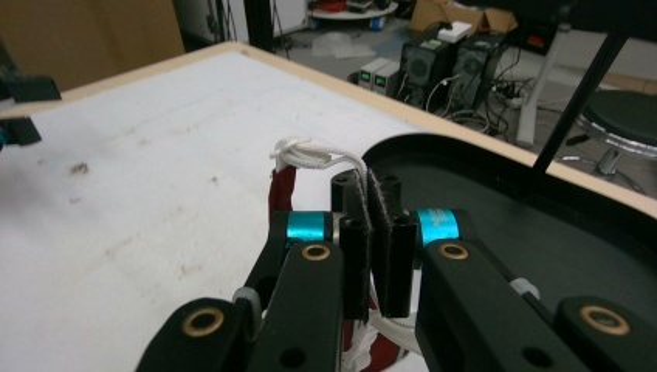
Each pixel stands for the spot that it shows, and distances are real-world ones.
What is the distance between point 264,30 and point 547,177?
4.257 ft

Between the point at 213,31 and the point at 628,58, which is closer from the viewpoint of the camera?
the point at 628,58

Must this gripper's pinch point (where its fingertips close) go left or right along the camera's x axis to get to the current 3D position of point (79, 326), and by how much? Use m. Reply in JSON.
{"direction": "left", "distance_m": 0.189}

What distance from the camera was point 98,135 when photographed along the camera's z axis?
427 millimetres

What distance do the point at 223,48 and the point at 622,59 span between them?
1565mm

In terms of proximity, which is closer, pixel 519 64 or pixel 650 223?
pixel 650 223

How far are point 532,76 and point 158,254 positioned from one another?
7.853ft

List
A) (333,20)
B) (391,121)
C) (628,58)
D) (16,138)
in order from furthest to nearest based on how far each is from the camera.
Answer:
(333,20) > (628,58) > (391,121) > (16,138)

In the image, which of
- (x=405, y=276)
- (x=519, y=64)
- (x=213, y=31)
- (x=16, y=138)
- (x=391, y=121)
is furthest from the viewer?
(x=519, y=64)

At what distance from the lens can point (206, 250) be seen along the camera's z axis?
0.293 m

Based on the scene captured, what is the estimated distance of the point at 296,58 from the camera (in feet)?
7.422

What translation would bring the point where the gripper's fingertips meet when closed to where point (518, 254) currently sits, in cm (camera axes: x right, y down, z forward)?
(15.8, 5.1, 18.0)

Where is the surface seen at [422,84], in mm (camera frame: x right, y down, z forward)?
(439, -474, 1552)

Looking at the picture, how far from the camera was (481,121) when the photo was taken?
5.428ft

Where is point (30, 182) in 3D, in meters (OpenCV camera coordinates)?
(-0.321, -0.005, 0.360)

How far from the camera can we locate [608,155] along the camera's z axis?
3.627 feet

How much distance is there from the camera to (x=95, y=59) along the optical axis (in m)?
1.591

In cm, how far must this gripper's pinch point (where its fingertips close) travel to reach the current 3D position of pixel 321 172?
25.9

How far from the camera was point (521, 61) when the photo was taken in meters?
2.279

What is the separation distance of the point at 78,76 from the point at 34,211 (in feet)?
5.315

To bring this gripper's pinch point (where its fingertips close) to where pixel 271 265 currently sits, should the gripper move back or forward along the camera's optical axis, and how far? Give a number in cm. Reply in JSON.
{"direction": "back", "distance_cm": 3.6}

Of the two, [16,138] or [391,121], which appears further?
[391,121]

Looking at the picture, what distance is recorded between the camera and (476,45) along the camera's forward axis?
150.8cm

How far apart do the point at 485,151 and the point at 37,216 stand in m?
0.454

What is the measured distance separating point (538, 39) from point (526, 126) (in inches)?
48.81

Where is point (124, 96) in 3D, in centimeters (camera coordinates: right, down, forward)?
(-30.6, -13.6, 50.5)

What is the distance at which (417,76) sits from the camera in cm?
154.4
